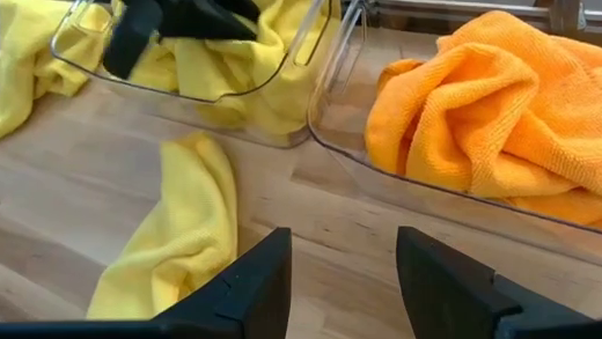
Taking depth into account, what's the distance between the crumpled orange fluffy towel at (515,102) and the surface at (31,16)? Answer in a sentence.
The distance is about 55.5 centimetres.
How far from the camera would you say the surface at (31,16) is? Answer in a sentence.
The surface at (31,16) sits about 48.2 centimetres away.
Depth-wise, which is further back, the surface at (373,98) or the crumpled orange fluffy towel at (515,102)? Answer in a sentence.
I'd go with the surface at (373,98).
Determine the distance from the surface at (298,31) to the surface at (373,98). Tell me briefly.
Around 10.3 centimetres, point to point.
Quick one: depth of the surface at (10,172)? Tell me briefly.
Roughly 47.0 centimetres.
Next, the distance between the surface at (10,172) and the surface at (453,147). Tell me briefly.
Estimated: 51.1 centimetres.
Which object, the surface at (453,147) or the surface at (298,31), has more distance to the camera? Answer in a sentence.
The surface at (298,31) lies farther out.
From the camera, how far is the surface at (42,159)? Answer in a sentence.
Its depth is about 46.4 centimetres.
